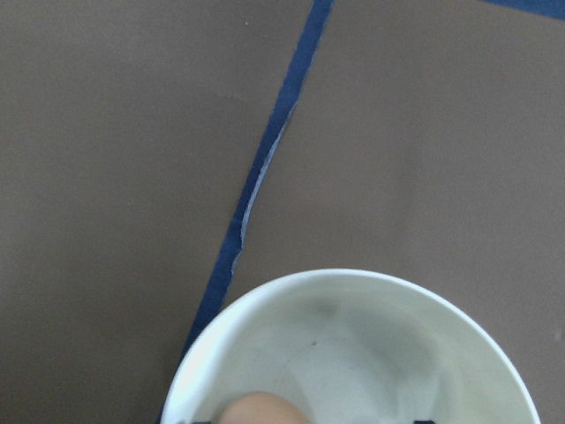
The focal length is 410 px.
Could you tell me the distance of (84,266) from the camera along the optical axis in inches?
7.86

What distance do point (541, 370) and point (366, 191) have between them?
10.3 centimetres

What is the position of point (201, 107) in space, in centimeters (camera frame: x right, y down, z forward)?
(-4.0, -5.3, 20.2)

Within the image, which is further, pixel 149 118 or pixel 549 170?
pixel 149 118

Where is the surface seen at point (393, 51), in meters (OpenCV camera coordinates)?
(0.052, -0.076, 0.192)

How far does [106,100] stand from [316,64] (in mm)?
107

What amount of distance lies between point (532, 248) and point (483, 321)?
0.124ft

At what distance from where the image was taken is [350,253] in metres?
0.184

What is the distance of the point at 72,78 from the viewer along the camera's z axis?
21.3 centimetres

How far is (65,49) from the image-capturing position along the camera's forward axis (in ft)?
0.707

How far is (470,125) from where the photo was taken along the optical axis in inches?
7.23

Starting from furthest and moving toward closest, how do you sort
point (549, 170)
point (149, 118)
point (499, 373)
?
1. point (149, 118)
2. point (549, 170)
3. point (499, 373)

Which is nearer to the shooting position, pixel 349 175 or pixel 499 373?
pixel 499 373

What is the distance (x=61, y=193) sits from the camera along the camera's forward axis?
0.675 feet

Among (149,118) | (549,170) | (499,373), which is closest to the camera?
(499,373)

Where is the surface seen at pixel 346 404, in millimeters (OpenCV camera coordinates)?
(27, 81, 175)

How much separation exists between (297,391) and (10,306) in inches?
5.78

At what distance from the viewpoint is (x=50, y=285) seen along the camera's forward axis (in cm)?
20.1

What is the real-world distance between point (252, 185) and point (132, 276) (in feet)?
0.236

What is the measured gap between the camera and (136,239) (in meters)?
0.198

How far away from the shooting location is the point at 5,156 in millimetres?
213

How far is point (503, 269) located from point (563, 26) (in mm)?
114

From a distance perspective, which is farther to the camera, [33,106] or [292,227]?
[33,106]
